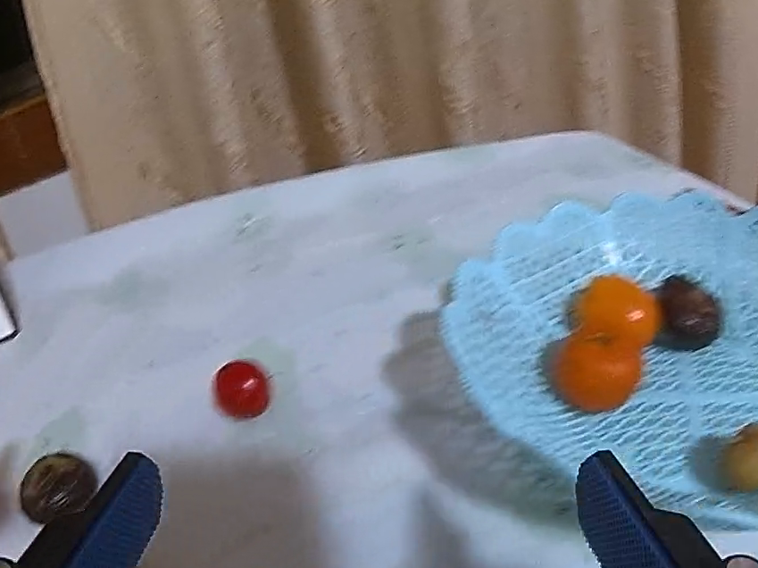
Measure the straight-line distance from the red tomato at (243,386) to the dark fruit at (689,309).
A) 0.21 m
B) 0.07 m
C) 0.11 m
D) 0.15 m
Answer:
A
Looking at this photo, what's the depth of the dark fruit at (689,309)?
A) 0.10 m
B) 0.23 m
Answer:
B
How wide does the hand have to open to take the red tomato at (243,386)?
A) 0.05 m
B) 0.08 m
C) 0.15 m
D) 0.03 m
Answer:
D
